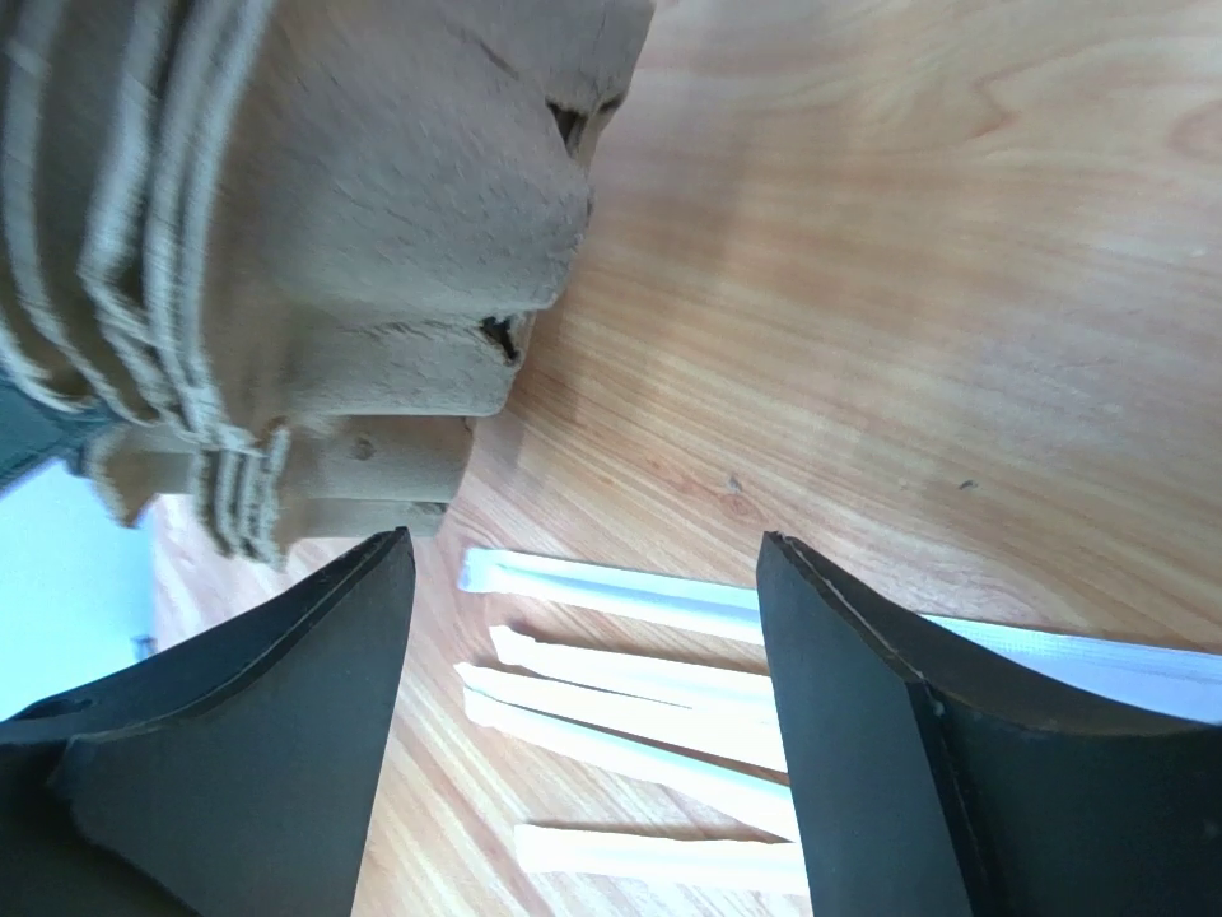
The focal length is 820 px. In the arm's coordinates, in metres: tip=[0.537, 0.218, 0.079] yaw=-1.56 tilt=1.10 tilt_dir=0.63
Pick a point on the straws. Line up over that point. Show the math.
Straws: pixel (624, 673)
Spot straight below the gripper: (776, 517)
Error right in the picture ~ -0.053 m
Error up in the picture ~ -0.048 m
Picture right, in the arm's axes = (cos(yaw), sin(yaw)) = (cos(-1.56), sin(-1.56)) = (0.011, -1.000)
Picture up, in the arm's axes = (-sin(yaw), cos(yaw)) = (1.000, 0.011)
Move = error right * picture right + error up * picture up = -0.053 * (0.011, -1.000) + (-0.048) * (1.000, 0.011) = (-0.049, 0.052) m
New position = tip + move = (0.537, 0.218) + (-0.049, 0.052) = (0.488, 0.270) m
Length of the move = sqrt((-0.049)**2 + 0.052**2) = 0.071 m
Lined up before the move (within 0.02 m)? 0.071 >= 0.02, so no
